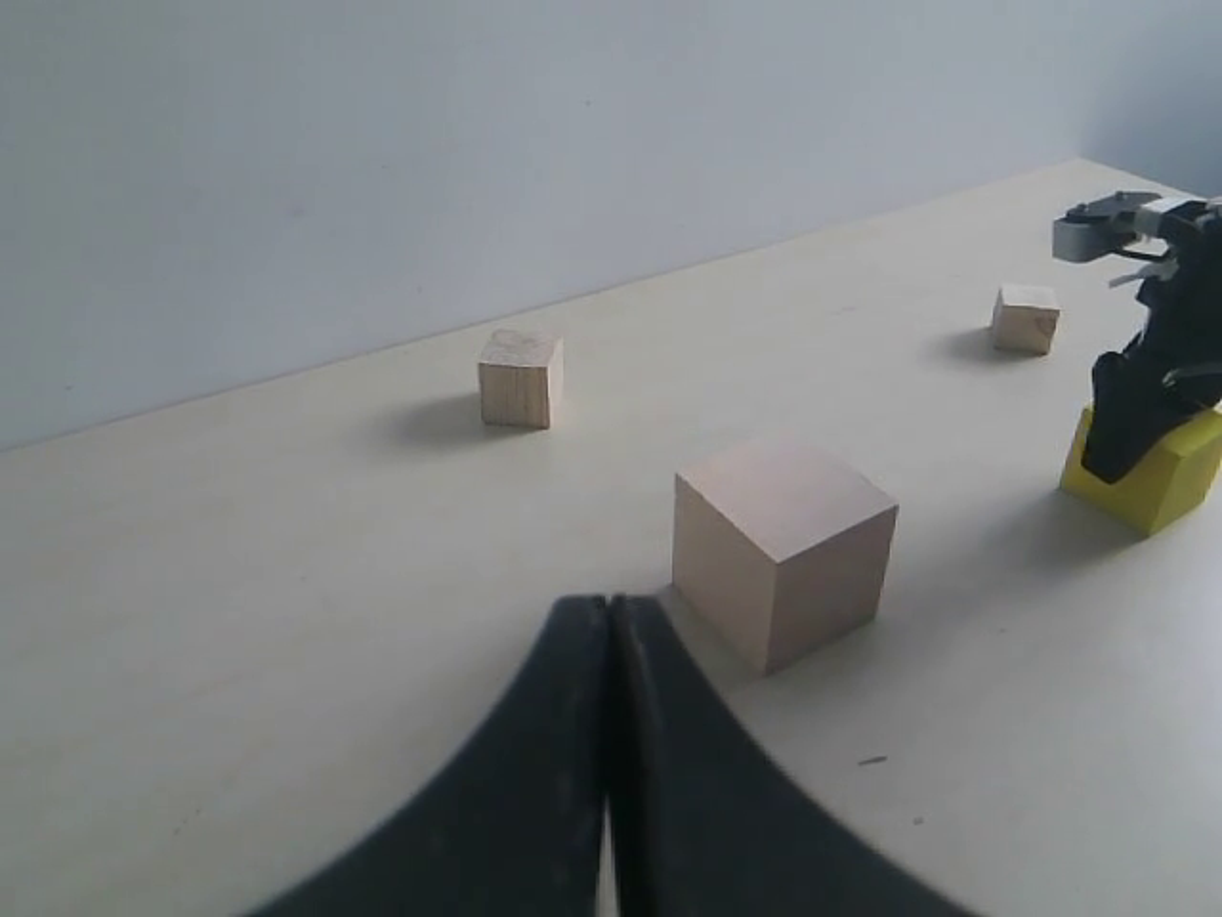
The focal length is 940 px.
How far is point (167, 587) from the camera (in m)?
0.535
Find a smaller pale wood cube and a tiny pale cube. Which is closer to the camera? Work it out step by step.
Smaller pale wood cube: pixel (520, 379), depth ≈ 63.8 cm
Tiny pale cube: pixel (1026, 318), depth ≈ 72.4 cm
Comparison: 63.8 < 72.4
Closer: smaller pale wood cube
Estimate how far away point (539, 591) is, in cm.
52.7
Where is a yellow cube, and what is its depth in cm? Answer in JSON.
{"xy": [1156, 472], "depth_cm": 53.7}
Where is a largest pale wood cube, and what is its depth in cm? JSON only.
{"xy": [783, 551], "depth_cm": 43.4}
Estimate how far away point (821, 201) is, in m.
0.916
